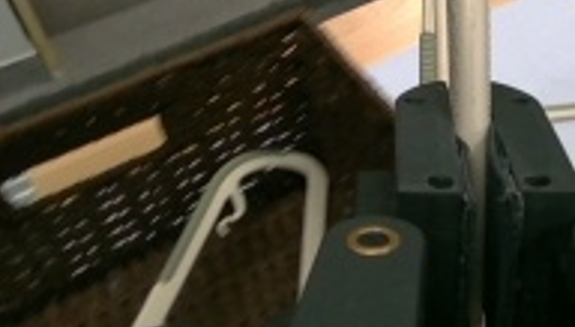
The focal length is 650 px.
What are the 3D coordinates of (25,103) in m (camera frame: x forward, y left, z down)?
(1.476, 0.547, -0.133)

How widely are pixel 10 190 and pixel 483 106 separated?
30.1 cm

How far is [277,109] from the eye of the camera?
1.281 feet

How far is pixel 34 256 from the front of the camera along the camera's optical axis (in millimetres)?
371

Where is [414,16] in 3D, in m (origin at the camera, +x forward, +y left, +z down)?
(0.568, -0.115, -0.132)

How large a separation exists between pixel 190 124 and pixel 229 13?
4.297ft

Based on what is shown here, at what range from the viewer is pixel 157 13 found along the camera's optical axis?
1.660m

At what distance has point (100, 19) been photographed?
167.4cm

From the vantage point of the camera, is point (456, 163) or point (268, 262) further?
point (268, 262)

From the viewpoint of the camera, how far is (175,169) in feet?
1.254

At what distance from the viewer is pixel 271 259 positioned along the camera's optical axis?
1.271ft

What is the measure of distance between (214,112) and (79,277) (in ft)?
0.393

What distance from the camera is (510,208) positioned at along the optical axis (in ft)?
0.253

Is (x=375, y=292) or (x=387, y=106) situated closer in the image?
(x=375, y=292)

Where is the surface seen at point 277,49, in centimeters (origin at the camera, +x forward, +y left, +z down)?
(36.3, 0.5, -6.4)

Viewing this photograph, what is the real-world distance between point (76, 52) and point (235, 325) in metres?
1.354

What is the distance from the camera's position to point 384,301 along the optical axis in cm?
6.3

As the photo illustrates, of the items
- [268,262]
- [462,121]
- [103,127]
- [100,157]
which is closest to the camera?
[462,121]

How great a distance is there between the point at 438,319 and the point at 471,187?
19mm

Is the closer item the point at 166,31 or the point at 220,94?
the point at 220,94

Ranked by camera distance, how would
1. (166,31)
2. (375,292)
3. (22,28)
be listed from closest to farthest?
(375,292)
(22,28)
(166,31)

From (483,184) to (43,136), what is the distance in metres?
0.282

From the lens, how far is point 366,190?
0.086m
